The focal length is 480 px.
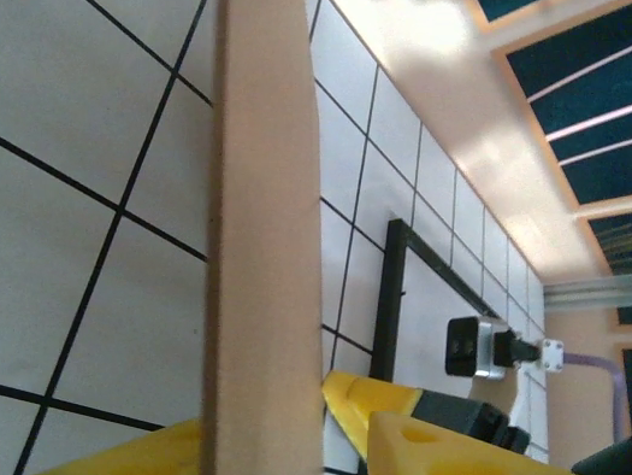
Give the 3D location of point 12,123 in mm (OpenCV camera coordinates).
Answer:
(-139, -52, 214)

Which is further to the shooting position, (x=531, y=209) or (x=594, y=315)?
(x=594, y=315)

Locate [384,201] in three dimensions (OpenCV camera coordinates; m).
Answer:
(0.067, -0.035, 0.476)

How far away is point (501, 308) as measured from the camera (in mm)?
697

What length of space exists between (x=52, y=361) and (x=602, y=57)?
1.746ft

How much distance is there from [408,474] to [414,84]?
0.522m

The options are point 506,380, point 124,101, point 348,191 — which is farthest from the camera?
point 348,191

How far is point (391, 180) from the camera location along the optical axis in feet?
1.625

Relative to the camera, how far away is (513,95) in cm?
53.5

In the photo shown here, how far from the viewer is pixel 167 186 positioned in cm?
27.6

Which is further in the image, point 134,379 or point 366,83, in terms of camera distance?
point 366,83

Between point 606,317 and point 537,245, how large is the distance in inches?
8.56

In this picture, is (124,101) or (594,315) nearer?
(124,101)

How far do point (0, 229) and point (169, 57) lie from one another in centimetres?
14.9

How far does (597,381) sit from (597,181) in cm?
39.1

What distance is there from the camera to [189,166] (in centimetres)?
29.0

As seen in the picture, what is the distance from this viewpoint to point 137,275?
0.819 ft

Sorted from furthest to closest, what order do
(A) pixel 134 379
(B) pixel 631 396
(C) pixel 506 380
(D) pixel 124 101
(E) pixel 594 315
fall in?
(E) pixel 594 315, (B) pixel 631 396, (C) pixel 506 380, (D) pixel 124 101, (A) pixel 134 379

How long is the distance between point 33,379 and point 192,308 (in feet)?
0.302

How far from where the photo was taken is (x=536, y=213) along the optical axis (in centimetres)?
72.4

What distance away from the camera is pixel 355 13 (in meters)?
0.472

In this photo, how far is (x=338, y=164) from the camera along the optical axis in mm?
422

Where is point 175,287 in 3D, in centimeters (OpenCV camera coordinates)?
(-8.0, 2.8, 26.7)
